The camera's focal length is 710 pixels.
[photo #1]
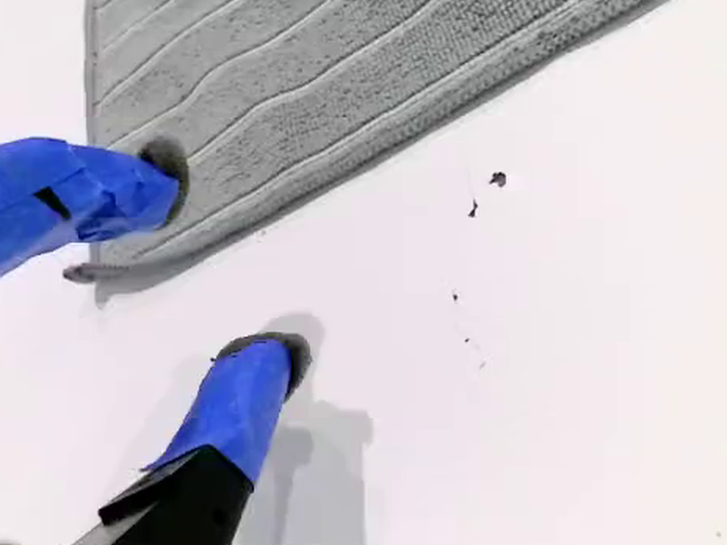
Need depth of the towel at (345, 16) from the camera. 18.1 centimeters
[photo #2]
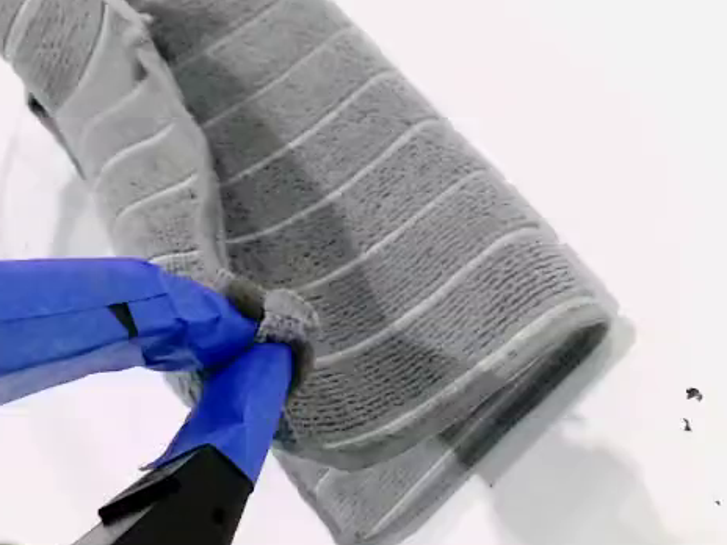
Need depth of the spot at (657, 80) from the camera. 19.3 centimeters
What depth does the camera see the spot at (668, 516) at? 19.8 centimeters
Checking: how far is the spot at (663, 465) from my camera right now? 19.9 centimeters
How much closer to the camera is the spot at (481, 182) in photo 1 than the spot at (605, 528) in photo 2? 5.6 centimeters
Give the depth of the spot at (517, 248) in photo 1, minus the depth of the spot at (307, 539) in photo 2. -13.2 centimeters
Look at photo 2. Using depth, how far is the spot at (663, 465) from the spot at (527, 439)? 3.9 centimeters
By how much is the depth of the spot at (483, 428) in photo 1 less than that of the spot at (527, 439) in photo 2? 8.4 centimeters
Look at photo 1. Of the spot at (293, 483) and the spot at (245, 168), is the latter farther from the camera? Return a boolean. true
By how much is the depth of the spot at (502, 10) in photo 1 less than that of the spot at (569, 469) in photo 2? 5.8 centimeters
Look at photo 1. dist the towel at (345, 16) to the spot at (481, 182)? 6.3 centimeters
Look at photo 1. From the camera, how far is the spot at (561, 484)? 12.6 centimeters
